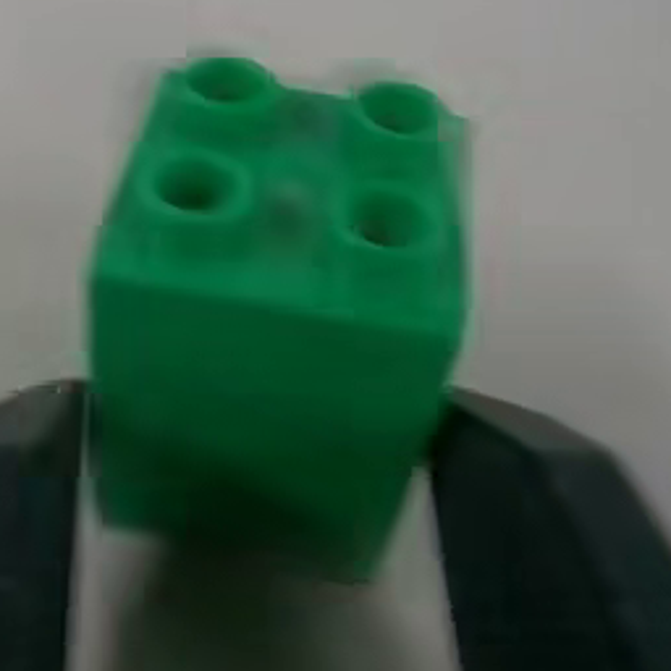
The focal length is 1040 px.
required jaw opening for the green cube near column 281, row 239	31mm
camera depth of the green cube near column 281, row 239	91mm
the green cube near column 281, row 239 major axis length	46mm
